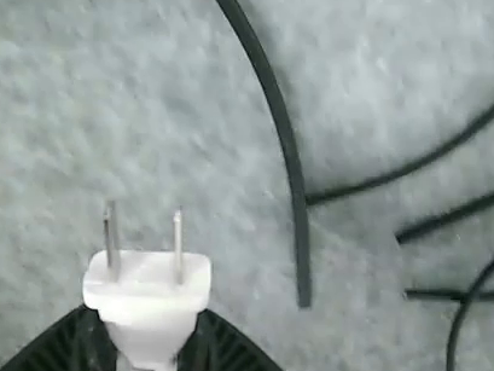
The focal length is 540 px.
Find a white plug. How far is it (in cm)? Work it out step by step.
Location: (146, 289)
Endpoints: (84, 285), (195, 322)
Apparent size = sqrt((195 - 84)^2 + (322 - 285)^2) = 117 px
Actual size ≈ 2.4 cm
Distance = focal length * actual size / apparent size = 540 * 2.4 / 117 = 11.1 cm
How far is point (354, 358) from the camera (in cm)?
24.2
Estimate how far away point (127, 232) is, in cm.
21.7
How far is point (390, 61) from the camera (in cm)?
18.4
